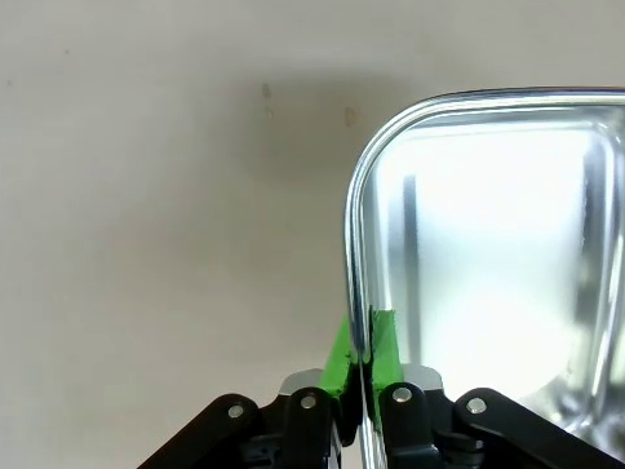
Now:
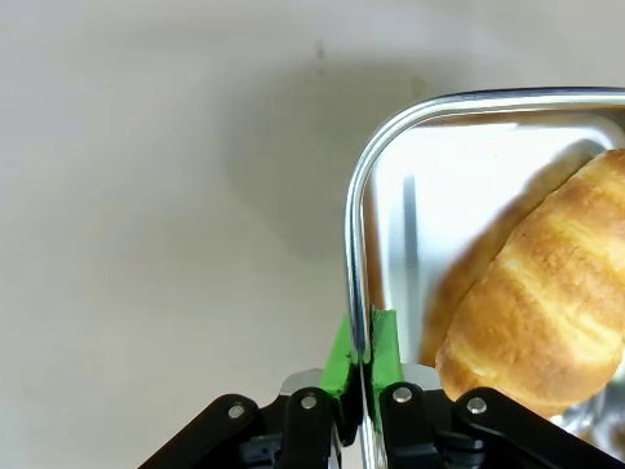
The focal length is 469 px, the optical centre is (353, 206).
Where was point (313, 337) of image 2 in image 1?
[274, 330]
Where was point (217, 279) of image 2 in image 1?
[192, 283]
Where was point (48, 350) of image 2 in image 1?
[54, 350]
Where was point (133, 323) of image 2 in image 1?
[125, 323]
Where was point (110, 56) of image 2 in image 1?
[98, 104]
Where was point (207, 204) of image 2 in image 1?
[180, 221]
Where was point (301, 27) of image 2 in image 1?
[248, 74]
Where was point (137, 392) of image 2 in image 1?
[130, 383]
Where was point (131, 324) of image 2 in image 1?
[123, 324]
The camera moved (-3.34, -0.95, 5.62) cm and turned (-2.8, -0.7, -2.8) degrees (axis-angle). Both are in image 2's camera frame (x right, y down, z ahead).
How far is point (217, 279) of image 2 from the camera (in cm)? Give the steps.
Same point in image 1: (192, 283)
Lens distortion: too large to triangulate
Depth by eye ≈ 26.3 cm
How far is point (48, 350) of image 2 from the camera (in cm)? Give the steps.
Same point in image 1: (54, 350)
Lens distortion: too large to triangulate
Depth by eye ≈ 25.2 cm
